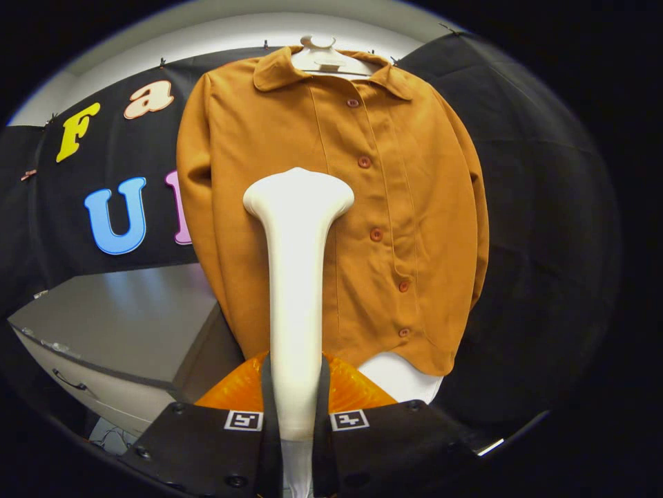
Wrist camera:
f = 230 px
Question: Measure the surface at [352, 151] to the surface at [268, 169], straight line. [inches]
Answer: 4.0 inches.

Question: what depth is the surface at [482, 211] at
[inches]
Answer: 12.3 inches.

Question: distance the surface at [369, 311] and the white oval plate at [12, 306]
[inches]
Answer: The camera can't see the white oval plate from here.

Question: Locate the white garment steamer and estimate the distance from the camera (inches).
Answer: [297, 277], 4.8 inches

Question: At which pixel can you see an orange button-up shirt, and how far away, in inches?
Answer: [403, 187], 10.7 inches

